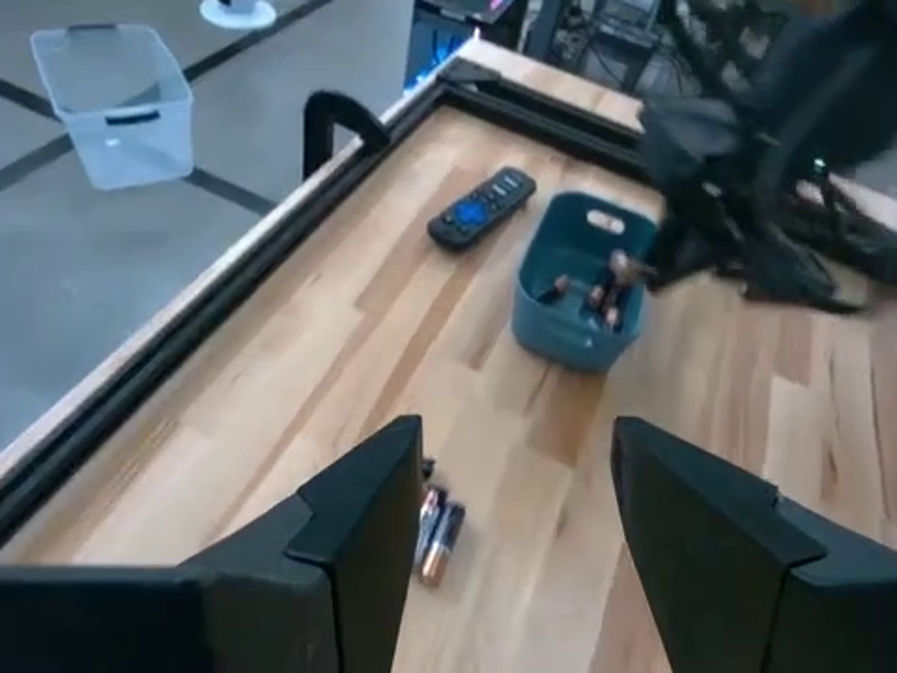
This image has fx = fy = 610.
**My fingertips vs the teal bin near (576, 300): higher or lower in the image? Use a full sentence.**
In the image, the fingertips appear lower than the teal bin near (576, 300).

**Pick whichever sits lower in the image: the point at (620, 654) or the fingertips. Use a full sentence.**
The point at (620, 654) is lower in the image.

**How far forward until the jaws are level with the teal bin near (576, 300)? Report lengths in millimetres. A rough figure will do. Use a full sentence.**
The teal bin lies ahead of the gripper tips, along the gripper axis, by 413 mm.

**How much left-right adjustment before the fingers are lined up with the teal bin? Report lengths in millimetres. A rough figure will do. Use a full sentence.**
Measured left/right from the fingertips, the teal bin sits 80 mm to the right.

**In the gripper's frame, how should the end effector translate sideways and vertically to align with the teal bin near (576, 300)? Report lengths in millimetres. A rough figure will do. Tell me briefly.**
Go 80 mm to the right and 91 mm down.

